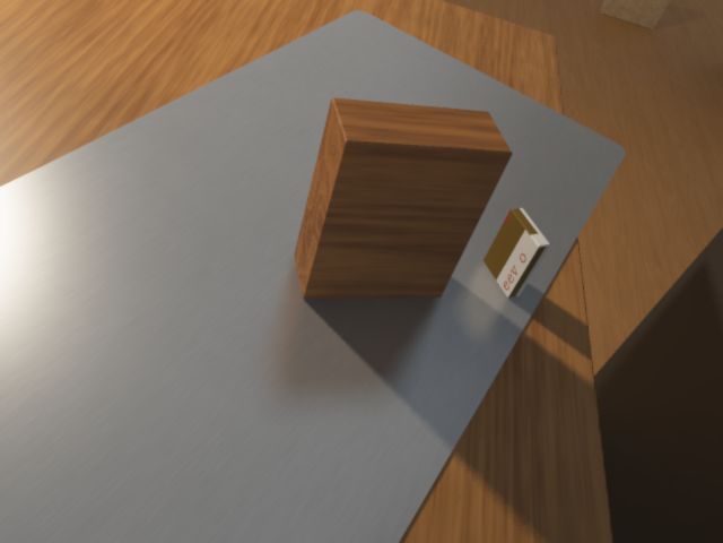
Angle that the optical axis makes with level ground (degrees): 45°
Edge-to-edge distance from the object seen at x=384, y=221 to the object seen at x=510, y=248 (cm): 4.5cm
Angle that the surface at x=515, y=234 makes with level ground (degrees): 90°
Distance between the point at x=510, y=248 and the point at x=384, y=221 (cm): 11.6cm
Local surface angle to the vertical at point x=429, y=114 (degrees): 90°
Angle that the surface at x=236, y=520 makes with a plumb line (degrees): 90°
